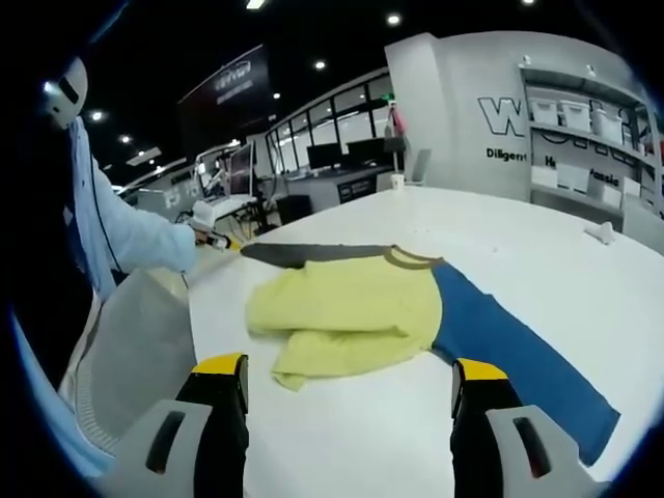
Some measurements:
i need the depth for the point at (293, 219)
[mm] 2888 mm
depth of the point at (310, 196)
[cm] 267.4 cm
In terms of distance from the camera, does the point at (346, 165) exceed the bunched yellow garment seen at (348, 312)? Yes
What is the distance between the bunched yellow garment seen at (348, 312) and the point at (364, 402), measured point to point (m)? 0.150 m
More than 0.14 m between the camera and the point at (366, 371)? Yes
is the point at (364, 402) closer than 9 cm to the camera No
